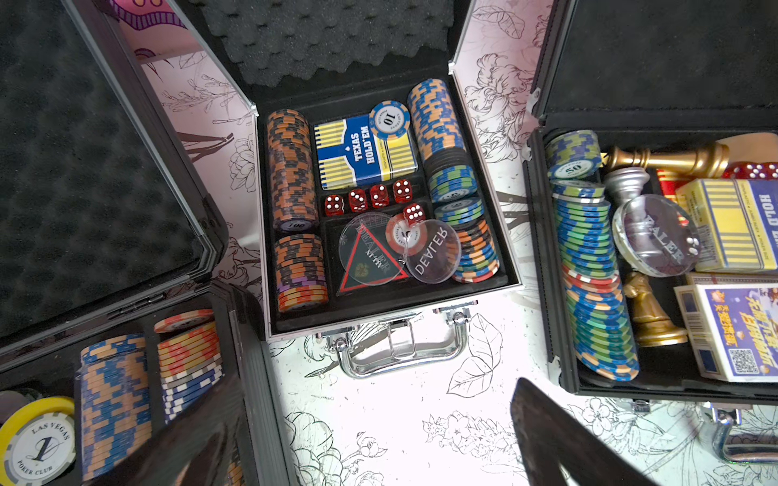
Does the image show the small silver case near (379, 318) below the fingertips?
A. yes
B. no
B
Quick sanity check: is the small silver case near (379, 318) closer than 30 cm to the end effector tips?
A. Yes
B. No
A
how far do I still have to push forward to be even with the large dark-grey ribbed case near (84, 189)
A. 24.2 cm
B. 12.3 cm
B
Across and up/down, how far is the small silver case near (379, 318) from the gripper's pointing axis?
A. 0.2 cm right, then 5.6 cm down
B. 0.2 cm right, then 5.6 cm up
A
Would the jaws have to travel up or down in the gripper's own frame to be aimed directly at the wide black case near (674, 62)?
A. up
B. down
A
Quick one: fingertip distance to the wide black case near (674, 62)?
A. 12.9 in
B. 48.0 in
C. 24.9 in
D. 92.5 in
A
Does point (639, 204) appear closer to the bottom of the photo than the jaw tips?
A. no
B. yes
A
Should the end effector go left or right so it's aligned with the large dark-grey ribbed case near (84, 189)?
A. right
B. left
B
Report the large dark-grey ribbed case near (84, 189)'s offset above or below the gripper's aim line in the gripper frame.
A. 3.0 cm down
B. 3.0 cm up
B
